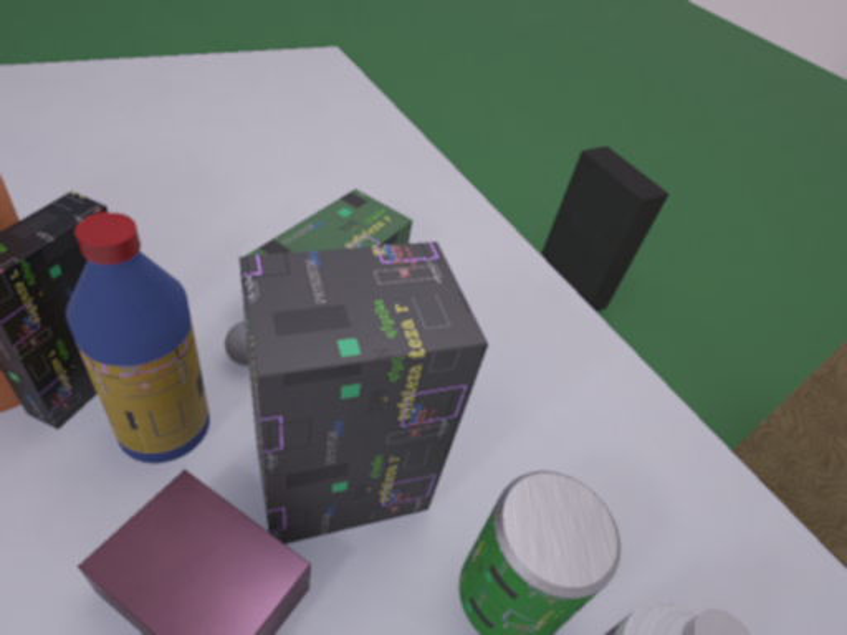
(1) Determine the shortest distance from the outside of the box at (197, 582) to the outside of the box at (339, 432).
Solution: 0.005 m
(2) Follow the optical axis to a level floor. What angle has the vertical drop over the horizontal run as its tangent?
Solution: 45 degrees
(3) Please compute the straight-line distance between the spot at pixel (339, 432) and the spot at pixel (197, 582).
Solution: 0.126 m
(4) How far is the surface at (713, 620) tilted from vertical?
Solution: 90 degrees
